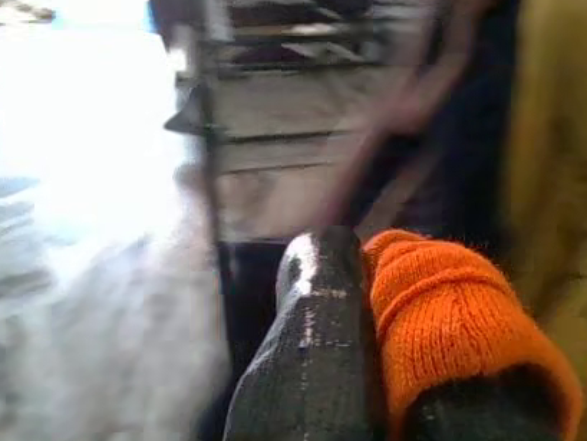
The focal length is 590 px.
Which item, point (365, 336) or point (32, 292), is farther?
point (32, 292)

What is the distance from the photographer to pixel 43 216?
129.5cm

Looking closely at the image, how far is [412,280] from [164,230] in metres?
1.223

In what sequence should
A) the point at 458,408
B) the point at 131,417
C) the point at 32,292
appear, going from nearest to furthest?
the point at 458,408, the point at 131,417, the point at 32,292

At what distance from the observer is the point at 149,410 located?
93.4 cm

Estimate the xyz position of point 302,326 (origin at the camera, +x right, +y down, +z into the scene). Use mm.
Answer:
(1, 12, 65)

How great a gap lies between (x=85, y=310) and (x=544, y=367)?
3.656 feet

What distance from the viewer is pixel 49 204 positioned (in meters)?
1.326

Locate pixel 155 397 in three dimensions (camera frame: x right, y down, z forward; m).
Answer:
(-0.220, 0.284, 0.951)

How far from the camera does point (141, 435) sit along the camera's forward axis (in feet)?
2.961

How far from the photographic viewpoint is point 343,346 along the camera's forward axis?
61mm

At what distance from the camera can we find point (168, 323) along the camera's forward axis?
106.3 centimetres

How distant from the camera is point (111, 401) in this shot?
946mm

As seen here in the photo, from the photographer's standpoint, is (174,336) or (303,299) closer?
(303,299)

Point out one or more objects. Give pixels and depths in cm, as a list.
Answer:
- orange knit [459, 328]: 6.1 cm

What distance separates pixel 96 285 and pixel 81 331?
110 millimetres

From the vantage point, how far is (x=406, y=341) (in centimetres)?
6.3
